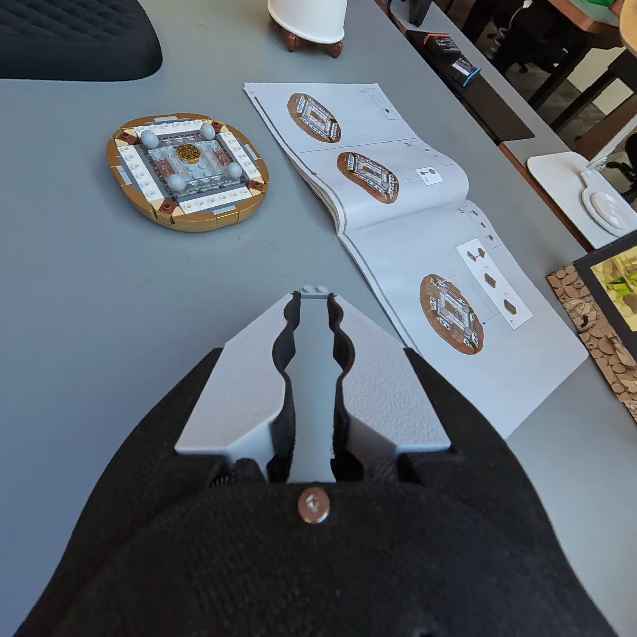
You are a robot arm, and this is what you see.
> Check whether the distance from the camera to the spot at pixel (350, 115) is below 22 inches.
yep
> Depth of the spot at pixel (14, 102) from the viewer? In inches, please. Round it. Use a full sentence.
The spot at pixel (14, 102) lies at roughly 7 inches from the camera.
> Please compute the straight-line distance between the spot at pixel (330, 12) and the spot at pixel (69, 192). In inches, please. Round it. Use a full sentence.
As the crow flies, the spot at pixel (330, 12) to the spot at pixel (69, 192) is 13 inches.
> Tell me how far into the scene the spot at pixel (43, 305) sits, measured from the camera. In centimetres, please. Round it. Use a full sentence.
From the viewpoint of this photo, the spot at pixel (43, 305) is 15 centimetres away.
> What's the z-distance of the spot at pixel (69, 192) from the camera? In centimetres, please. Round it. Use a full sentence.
Seen from the camera, the spot at pixel (69, 192) lies at a depth of 17 centimetres.
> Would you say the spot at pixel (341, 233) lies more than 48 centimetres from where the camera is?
nope
